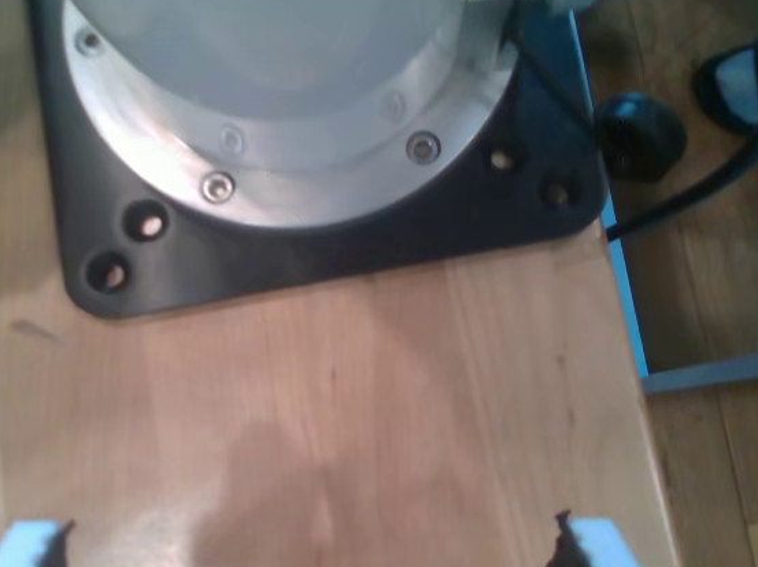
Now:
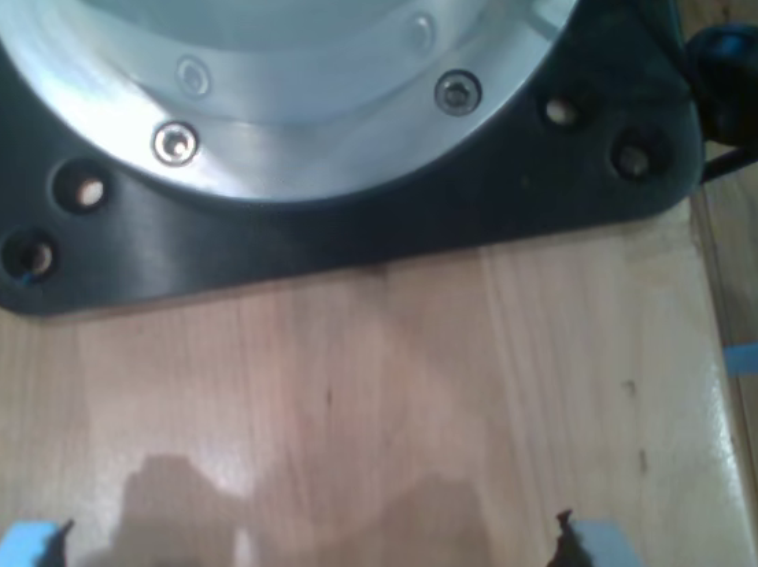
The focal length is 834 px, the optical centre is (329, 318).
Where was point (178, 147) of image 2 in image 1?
[220, 190]
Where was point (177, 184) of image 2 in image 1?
[219, 217]
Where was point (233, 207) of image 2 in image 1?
[260, 233]
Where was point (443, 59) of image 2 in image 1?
[412, 124]
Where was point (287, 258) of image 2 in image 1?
[300, 271]
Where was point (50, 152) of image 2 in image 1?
[122, 196]
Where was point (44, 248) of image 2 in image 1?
[117, 267]
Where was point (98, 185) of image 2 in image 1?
[157, 220]
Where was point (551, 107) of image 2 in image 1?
[494, 156]
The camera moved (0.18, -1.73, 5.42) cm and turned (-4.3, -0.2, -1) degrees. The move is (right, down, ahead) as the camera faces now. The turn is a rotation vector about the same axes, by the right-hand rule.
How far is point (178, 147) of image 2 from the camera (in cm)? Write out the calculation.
In image 1: (220, 190)
Lens distortion: small
Without the rotation = (220, 190) rotated by (4.3, 0.2, 1) degrees = (224, 123)
Parallax in x = 224 − 178 = 46 px
Pixels from centre = 224 − 329 = -105 px
Depth = (focal length × move right − pixels from centre × move ahead) / parallax = (834 × 0.18 − (-105) × 5.42) / 46 = (150.12 − (-569.1)) / 46 = 719.22 / 46 = 15.6 cm
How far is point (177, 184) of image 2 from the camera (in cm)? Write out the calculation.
In image 1: (219, 217)
Lens distortion: small
Without the rotation = (219, 217) rotated by (4.3, 0.2, 1) degrees = (223, 151)
Parallax in x = 223 − 177 = 46 px
Pixels from centre = 223 − 329 = -106 px
Depth = (focal length × move right − pixels from centre × move ahead) / parallax = (834 × 0.18 − (-106) × 5.42) / 46 = (150.12 − (-574.52)) / 46 = 724.64 / 46 = 15.8 cm
